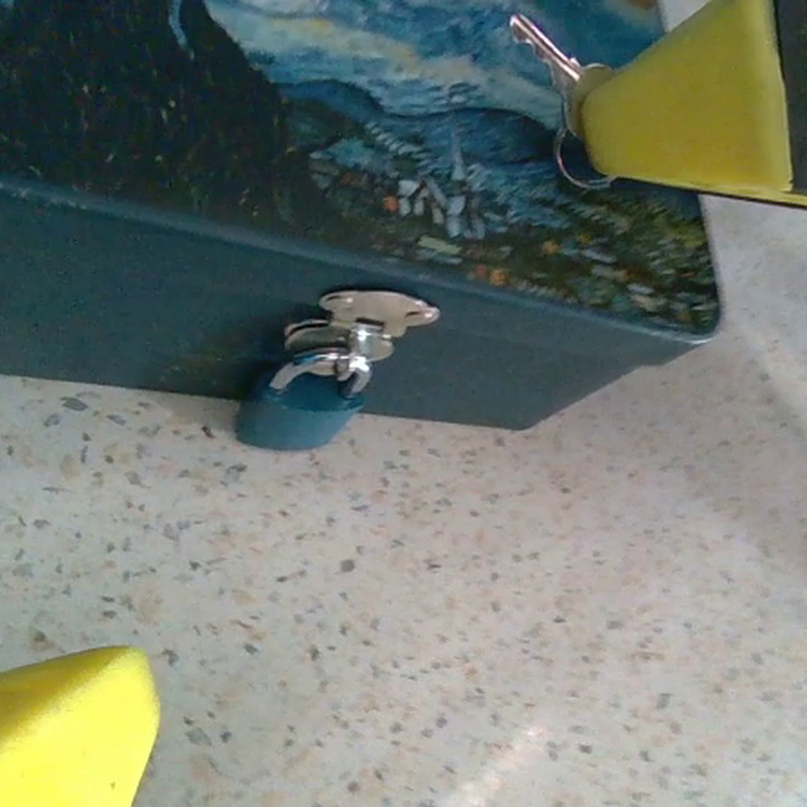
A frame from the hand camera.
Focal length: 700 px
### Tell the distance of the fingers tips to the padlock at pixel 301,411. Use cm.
The gap from the gripper tips to the padlock at pixel 301,411 is around 8.5 cm.

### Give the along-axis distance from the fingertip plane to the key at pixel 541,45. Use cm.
The remaining forward travel before the fingers are even with the key at pixel 541,45 is 11.3 cm.

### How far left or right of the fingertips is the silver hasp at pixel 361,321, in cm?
To be in line with the silver hasp at pixel 361,321, the fingertips should slide 2.5 cm left.

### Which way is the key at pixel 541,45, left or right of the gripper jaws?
Relative to my fingers, the key at pixel 541,45 is on my right.

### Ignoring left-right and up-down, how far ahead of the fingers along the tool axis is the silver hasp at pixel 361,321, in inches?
The silver hasp at pixel 361,321 lies ahead of the gripper tips, along the gripper axis, by 2.5 in.

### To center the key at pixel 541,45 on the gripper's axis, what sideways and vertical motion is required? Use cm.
In the gripper's own frame, pointing the fingers straight at the key at pixel 541,45 calls for a shift of 1.1 cm right and 7.9 cm up.

